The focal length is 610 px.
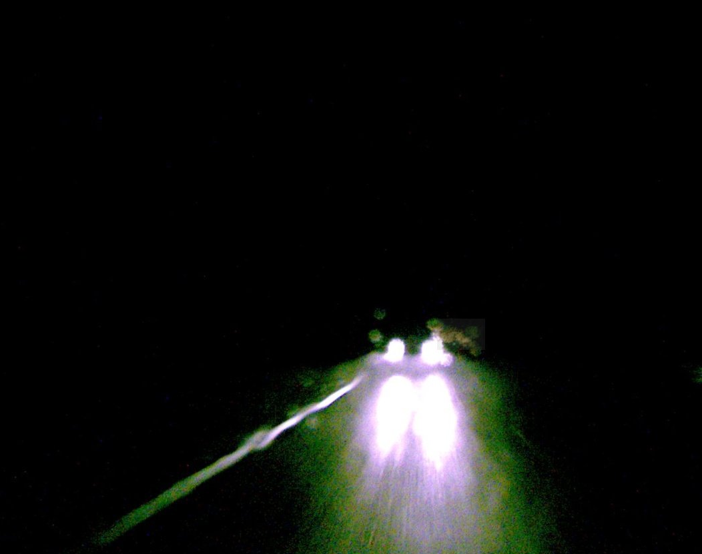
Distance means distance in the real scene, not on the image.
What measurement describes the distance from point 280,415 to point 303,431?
3.17 ft

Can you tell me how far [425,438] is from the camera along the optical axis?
9.47m

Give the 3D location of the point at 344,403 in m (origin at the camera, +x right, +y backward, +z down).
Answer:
(-0.17, -14.62, 3.06)

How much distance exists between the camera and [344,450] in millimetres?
8779

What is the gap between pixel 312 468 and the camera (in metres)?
7.59

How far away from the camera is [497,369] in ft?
80.9

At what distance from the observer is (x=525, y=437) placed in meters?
9.28

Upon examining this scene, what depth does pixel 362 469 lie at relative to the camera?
24.4 ft

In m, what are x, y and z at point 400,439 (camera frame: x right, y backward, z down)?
(0.77, -9.27, 2.53)

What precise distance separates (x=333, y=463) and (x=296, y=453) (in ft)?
3.19

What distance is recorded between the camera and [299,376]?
18.5 m

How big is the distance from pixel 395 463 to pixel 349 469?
61 cm

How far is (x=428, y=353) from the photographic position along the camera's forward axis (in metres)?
25.9

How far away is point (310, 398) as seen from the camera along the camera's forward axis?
47.7 ft

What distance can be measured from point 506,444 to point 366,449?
6.96ft

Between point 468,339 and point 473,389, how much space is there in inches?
1875

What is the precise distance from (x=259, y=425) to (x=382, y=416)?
9.29 ft

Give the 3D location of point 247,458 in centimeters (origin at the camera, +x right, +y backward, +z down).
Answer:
(-141, -826, 247)
